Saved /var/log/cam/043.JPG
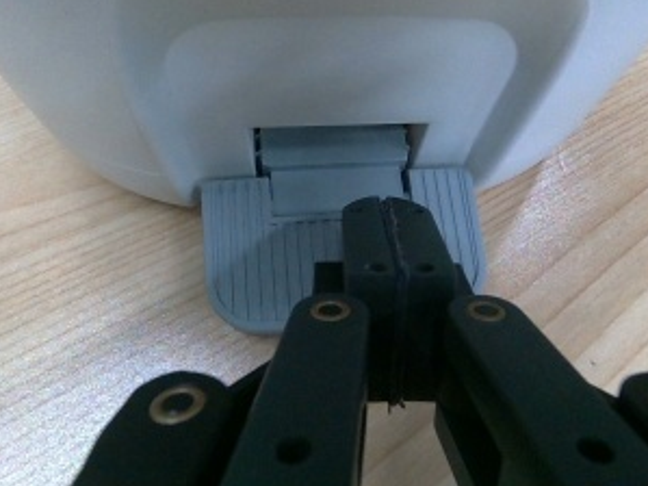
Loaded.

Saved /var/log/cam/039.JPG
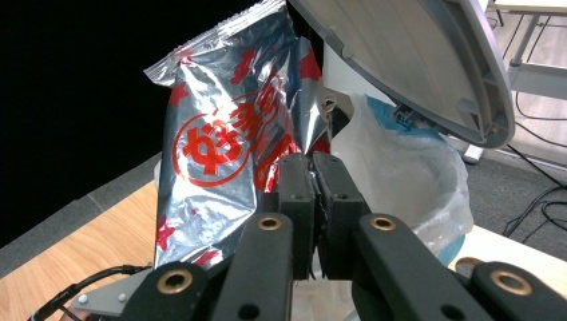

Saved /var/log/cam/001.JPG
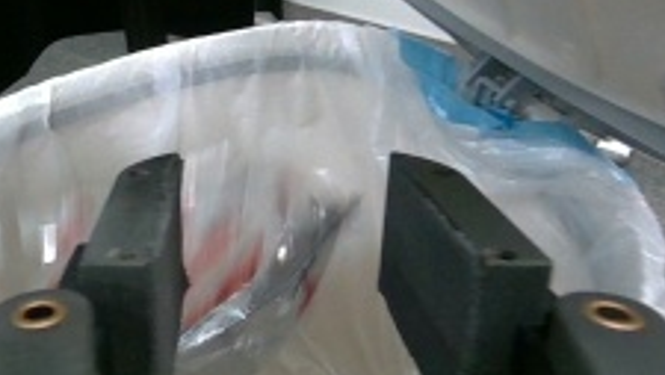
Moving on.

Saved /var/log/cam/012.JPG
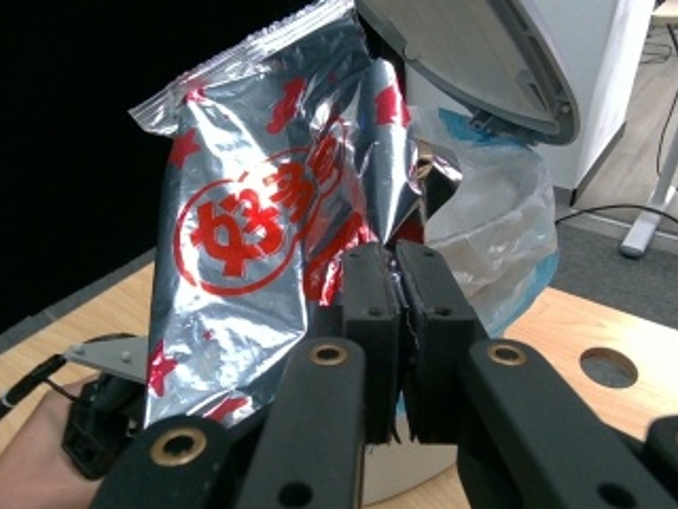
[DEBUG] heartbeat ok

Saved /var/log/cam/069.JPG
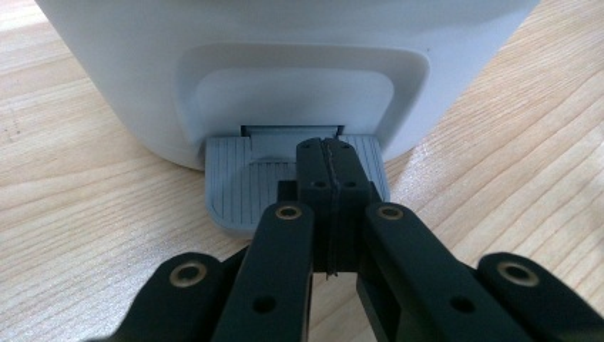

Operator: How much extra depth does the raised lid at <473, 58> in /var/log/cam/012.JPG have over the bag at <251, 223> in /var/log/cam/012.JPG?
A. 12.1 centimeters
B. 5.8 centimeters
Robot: A
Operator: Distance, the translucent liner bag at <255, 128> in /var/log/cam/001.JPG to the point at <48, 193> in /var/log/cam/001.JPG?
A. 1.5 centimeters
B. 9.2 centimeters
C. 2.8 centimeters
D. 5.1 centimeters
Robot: B
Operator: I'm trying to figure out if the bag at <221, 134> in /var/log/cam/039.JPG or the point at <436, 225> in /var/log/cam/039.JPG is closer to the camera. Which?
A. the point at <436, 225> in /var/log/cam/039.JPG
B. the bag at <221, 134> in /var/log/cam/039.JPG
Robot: B
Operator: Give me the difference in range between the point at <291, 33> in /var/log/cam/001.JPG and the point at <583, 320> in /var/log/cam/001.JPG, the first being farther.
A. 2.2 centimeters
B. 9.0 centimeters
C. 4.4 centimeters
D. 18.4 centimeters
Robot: D
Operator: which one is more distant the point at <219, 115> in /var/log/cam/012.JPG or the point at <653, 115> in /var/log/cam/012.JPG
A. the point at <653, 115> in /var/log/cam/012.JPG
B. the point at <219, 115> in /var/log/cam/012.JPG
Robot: A
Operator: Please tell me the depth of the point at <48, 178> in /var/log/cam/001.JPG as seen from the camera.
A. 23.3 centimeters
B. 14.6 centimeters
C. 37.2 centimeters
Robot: A
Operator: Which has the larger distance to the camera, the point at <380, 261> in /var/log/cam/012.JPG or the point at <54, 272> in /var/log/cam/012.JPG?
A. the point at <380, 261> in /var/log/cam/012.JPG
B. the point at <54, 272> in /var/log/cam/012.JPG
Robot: B
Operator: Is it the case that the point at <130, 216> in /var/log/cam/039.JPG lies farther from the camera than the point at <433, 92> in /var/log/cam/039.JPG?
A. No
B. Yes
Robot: B
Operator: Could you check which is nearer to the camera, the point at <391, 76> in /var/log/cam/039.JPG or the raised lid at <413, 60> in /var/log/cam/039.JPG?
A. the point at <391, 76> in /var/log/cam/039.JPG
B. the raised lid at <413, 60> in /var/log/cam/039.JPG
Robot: B
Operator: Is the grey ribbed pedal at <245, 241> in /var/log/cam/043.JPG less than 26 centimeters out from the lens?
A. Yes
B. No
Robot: A
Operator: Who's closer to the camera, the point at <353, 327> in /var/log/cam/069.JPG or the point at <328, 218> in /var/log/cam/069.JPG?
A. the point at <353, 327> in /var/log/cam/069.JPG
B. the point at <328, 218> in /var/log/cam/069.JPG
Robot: B
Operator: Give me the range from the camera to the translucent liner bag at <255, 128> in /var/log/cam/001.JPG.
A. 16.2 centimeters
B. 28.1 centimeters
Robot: B
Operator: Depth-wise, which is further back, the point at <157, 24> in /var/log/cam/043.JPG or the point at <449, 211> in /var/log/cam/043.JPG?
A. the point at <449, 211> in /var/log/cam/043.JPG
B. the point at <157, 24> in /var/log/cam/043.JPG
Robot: A
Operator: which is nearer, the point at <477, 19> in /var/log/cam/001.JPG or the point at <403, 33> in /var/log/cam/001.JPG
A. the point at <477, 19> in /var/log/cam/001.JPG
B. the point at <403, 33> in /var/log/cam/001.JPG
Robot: A
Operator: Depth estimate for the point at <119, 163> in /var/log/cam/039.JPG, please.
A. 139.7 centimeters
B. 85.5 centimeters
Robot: A
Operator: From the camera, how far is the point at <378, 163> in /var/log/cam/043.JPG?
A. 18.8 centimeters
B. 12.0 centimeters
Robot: B
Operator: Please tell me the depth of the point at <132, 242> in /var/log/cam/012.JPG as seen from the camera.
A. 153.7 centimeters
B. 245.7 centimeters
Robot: A
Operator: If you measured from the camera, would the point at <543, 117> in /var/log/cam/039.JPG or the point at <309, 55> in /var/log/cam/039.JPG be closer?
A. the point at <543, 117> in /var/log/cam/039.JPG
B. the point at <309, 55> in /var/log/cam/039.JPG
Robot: B
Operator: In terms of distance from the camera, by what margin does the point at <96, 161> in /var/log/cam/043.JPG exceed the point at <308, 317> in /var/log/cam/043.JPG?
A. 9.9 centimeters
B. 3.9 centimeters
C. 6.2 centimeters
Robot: B
